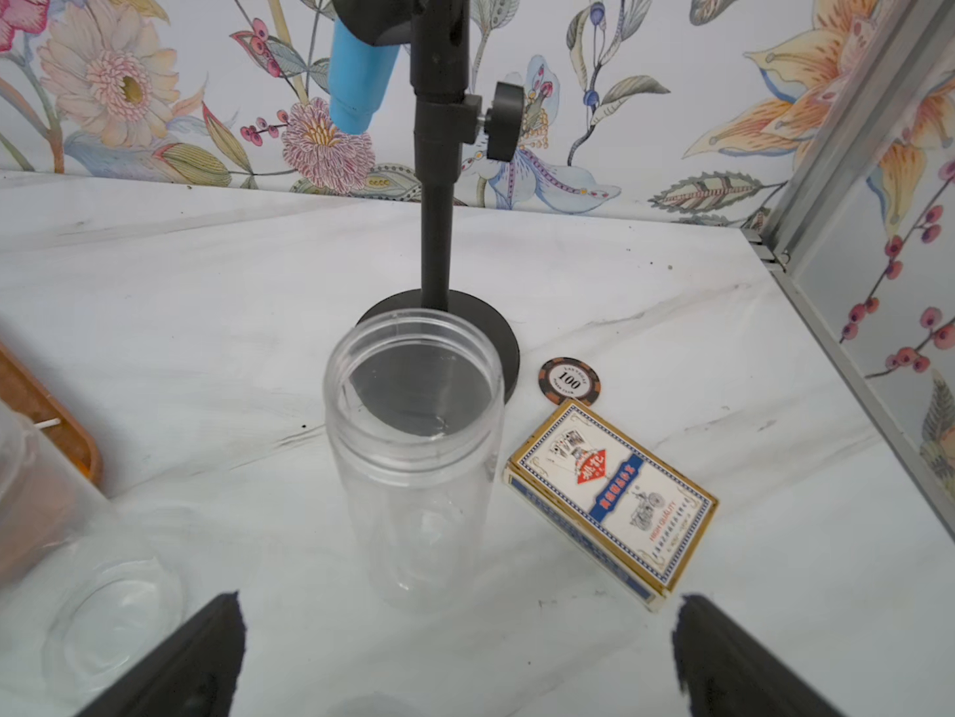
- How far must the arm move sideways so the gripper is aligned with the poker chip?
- 2.7 in to the right
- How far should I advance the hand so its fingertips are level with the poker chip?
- 7.5 in
